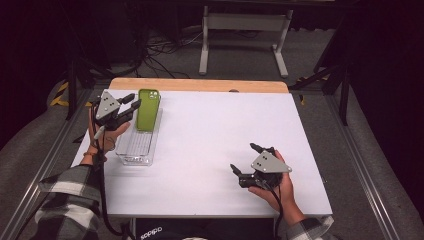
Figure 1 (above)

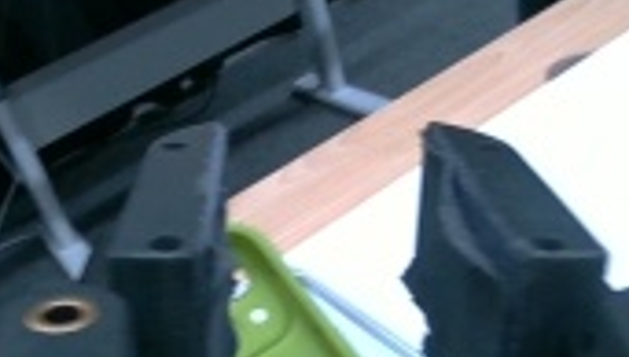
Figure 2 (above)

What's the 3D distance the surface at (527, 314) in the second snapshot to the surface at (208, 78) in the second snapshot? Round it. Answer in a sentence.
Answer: A string stretched from the surface at (527, 314) in the second snapshot to the surface at (208, 78) in the second snapshot would measure 2.1 meters.
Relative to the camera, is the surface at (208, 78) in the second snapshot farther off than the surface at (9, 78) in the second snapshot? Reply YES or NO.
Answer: YES.
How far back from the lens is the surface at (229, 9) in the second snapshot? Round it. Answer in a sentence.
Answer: The estimated depth of the surface at (229, 9) in the second snapshot from the camera is 1.8 meters.
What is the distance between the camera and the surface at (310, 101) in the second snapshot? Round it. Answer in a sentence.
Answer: The depth of the surface at (310, 101) in the second snapshot is 2.0 meters.
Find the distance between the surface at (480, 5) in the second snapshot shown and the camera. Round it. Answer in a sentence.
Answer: Measured from the camera, the surface at (480, 5) in the second snapshot shown is 2.2 meters away.
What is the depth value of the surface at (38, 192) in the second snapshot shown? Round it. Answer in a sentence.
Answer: Along the camera's viewing axis, the surface at (38, 192) in the second snapshot shown is 1.6 meters out.
